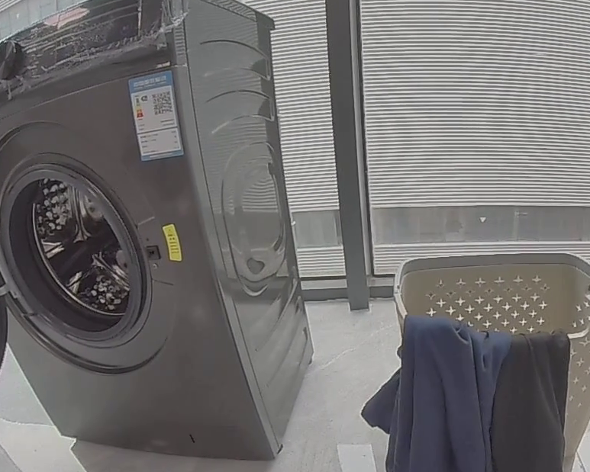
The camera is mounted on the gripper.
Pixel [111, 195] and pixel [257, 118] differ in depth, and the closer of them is pixel [111, 195].
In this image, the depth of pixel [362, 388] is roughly 91.3 centimeters.
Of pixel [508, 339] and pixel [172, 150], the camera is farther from pixel [172, 150].
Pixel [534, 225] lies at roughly 120.3 centimeters from the camera.
